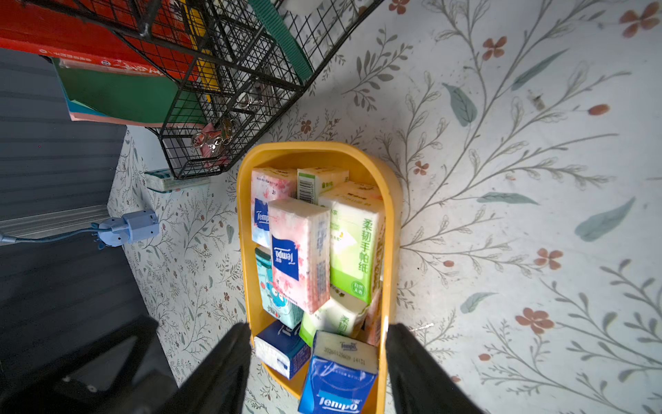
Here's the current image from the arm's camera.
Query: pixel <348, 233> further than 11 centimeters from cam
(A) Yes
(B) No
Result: A
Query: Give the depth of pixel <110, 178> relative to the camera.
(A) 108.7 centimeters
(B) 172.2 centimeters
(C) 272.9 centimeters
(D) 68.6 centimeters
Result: D
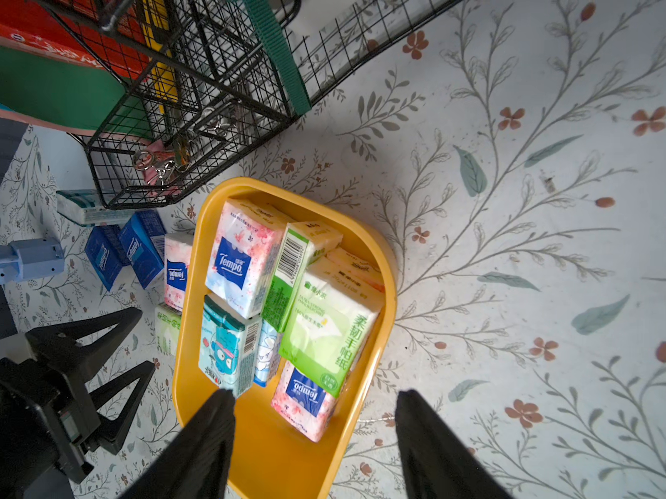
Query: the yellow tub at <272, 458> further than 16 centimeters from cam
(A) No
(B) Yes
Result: B
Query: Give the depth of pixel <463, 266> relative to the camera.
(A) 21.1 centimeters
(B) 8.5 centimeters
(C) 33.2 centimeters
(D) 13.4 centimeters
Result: A
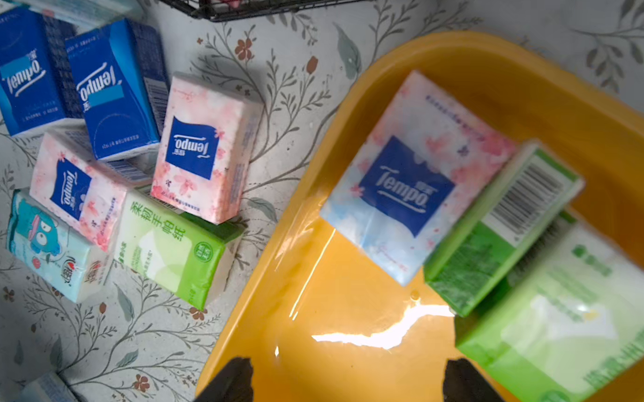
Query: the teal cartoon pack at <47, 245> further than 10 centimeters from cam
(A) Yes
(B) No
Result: A
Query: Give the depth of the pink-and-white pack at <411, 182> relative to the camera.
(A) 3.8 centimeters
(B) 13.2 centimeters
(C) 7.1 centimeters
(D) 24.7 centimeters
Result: B
